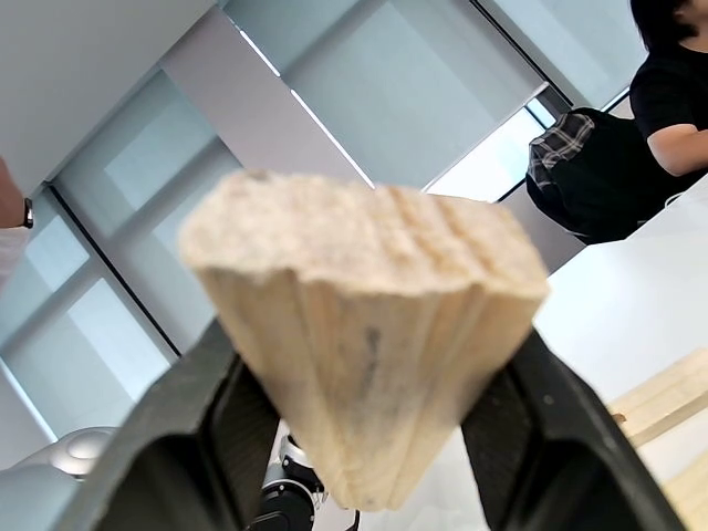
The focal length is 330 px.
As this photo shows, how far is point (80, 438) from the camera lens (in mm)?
310

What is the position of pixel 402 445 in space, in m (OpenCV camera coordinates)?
(0.010, 0.039, 0.080)

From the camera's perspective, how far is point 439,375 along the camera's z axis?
0.204 feet

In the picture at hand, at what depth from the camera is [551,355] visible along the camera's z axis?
2.45 inches

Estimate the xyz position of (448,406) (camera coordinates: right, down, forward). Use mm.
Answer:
(18, 25, 68)

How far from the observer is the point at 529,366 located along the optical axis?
60 mm

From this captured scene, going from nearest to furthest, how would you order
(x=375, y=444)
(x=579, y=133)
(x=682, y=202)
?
(x=375, y=444)
(x=682, y=202)
(x=579, y=133)

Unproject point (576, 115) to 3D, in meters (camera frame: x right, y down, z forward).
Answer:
(0.825, -0.632, 1.267)

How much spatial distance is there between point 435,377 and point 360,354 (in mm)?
15

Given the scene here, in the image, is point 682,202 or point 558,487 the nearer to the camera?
point 558,487

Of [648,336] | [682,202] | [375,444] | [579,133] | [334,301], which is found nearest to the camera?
[334,301]

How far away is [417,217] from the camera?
6.3cm

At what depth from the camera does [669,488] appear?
0.21 metres

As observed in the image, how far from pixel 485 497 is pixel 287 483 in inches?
11.39

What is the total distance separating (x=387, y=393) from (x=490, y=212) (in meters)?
0.04

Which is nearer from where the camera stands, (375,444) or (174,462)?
(174,462)

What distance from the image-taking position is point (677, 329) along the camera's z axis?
376 millimetres

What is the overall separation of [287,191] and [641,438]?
0.36 m

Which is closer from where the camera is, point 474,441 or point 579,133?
point 474,441

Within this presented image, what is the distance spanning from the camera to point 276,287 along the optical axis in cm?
5.4

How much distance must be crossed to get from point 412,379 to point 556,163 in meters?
1.46

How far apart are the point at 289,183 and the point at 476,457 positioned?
69 mm

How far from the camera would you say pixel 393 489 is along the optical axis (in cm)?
10.3
